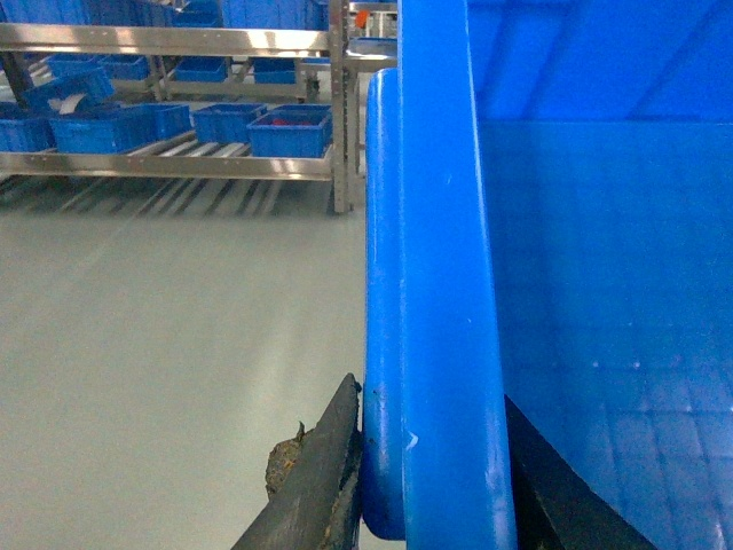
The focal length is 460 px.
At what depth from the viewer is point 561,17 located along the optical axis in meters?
0.207

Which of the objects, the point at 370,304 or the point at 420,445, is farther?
the point at 370,304

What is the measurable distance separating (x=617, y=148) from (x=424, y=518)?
27.6cm

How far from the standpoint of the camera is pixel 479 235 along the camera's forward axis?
0.079 metres

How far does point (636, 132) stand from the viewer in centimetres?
27.7

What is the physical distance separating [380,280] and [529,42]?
192 millimetres

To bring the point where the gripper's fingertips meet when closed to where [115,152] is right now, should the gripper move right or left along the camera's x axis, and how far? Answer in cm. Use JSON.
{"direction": "left", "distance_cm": 115.9}

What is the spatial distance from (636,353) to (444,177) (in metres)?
0.203

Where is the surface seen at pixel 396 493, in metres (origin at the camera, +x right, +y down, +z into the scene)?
(0.003, 0.034, 0.075)

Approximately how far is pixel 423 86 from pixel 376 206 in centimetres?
2.6

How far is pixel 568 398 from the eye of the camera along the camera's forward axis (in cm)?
22.9

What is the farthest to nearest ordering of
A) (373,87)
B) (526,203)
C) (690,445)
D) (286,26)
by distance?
(286,26) → (526,203) → (690,445) → (373,87)

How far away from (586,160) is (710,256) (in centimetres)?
8.6

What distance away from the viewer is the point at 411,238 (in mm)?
80

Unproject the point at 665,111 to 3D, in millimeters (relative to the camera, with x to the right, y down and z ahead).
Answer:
(168, -101, 270)

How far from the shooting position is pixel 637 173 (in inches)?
10.72

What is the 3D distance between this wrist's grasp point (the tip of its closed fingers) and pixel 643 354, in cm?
18.8

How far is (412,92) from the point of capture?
0.091 meters

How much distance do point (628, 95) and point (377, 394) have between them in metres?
0.257

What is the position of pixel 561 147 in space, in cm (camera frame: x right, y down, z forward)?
(11.0, -8.3, 27.7)

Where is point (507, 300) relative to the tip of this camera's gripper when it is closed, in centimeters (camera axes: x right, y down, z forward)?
(6.1, -1.4, 14.9)

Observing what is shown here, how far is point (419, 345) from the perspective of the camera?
74 mm

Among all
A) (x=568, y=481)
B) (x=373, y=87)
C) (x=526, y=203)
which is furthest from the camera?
(x=526, y=203)

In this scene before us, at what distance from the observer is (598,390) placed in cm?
23.1

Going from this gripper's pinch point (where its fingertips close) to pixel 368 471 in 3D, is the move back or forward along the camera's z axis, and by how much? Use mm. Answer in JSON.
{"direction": "back", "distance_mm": 21}

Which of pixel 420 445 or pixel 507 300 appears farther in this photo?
pixel 507 300
